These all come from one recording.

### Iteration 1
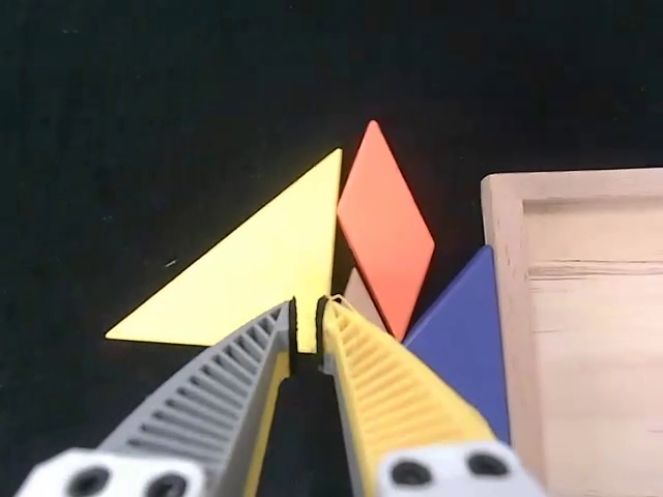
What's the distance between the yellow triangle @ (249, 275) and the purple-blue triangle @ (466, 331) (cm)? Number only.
7.3
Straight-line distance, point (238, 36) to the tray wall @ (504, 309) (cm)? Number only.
13.1
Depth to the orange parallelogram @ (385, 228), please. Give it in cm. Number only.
15.8

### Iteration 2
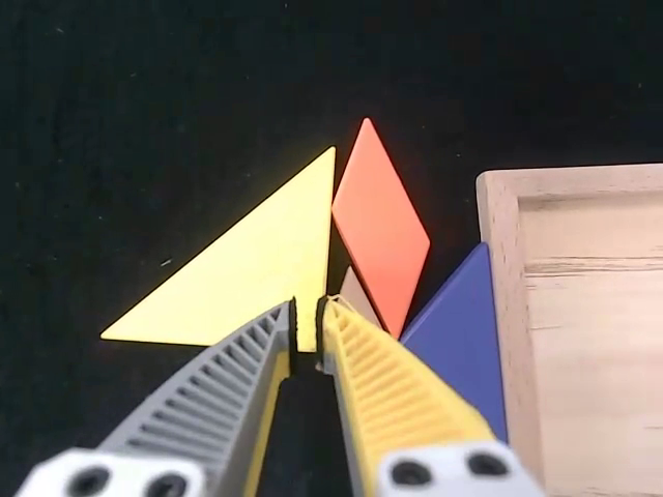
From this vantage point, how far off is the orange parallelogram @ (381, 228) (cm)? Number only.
15.7
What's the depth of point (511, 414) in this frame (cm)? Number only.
14.7
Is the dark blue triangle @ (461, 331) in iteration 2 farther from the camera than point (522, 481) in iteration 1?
yes
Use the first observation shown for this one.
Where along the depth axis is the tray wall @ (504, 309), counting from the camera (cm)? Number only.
15.2

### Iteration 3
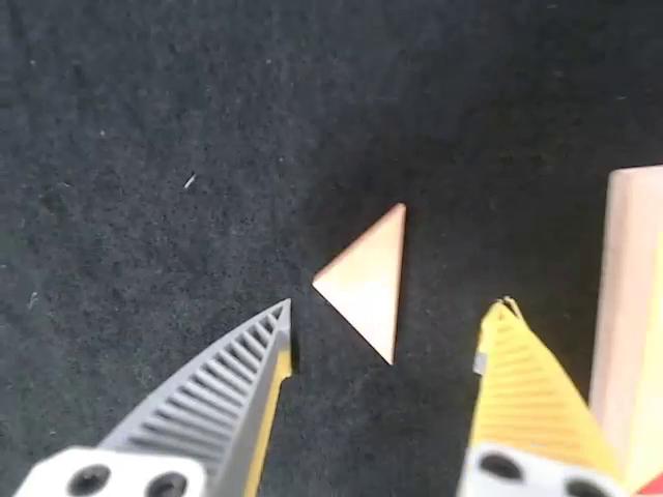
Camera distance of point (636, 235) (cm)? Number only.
13.2
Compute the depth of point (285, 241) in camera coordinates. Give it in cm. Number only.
13.9
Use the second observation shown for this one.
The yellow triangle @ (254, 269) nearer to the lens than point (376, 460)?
no
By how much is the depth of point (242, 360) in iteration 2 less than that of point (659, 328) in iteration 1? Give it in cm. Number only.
5.5
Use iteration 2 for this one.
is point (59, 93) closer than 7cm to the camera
no
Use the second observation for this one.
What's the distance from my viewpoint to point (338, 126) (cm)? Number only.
16.5
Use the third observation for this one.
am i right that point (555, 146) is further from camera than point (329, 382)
no
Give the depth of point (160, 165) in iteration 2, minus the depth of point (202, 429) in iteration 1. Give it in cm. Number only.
7.8
